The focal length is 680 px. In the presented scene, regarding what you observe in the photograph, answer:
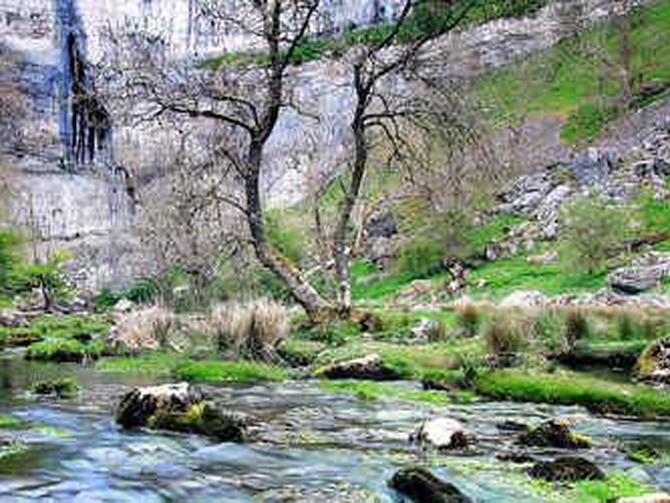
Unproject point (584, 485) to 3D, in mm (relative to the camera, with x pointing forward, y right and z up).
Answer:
(4801, 1681, -1602)

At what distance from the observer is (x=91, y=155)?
71.7m

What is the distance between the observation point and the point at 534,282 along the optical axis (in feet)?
99.6

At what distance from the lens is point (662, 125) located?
45.3m

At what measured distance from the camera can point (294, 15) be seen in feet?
47.9

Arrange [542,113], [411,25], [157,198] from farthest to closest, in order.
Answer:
[542,113], [157,198], [411,25]

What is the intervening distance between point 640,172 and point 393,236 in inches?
615

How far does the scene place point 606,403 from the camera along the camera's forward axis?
7.81m

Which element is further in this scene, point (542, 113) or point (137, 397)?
point (542, 113)

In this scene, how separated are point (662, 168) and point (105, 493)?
133ft

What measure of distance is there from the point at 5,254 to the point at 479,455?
3001 cm

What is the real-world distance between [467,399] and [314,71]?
7107 centimetres

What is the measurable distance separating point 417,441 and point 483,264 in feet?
104

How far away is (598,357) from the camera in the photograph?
11.4 m

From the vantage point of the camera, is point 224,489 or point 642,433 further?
point 642,433

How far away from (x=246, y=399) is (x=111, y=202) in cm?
6609

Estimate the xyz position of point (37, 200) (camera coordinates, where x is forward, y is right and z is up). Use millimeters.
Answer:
(66331, -30362, 5200)

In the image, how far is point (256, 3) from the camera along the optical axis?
1392 centimetres

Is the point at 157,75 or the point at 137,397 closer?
the point at 137,397

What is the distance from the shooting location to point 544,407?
8001 millimetres

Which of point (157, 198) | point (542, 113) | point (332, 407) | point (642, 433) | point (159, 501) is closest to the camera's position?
point (159, 501)

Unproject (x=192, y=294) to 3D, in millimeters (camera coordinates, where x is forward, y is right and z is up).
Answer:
(34094, -7392, -2216)

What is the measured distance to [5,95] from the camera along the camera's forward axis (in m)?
54.3
